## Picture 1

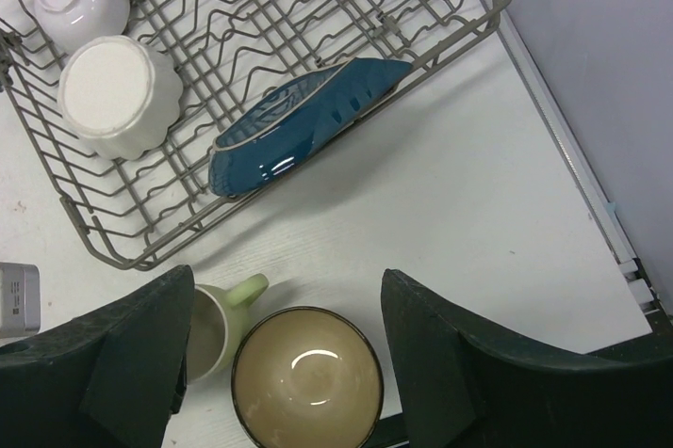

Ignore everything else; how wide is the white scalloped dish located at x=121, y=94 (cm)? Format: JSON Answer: {"value_cm": 13.2}
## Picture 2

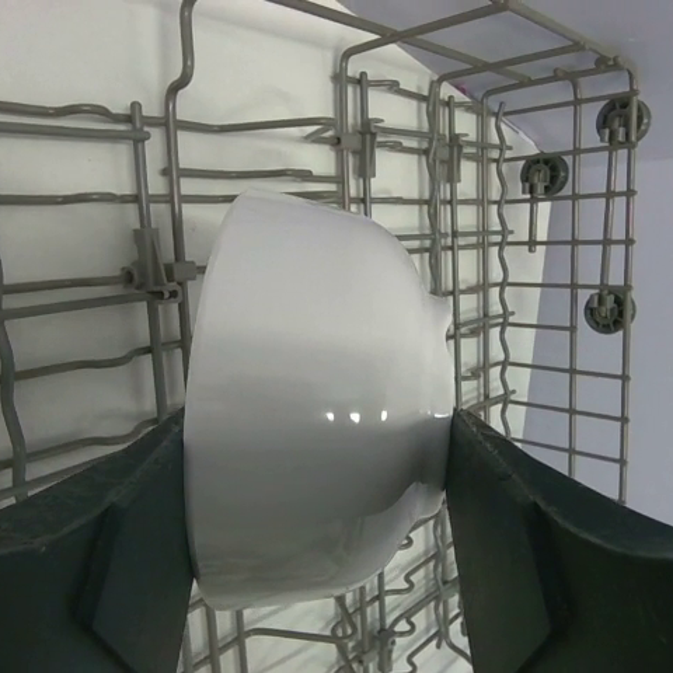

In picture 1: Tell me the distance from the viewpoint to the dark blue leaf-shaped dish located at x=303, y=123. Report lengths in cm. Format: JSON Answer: {"value_cm": 32.3}
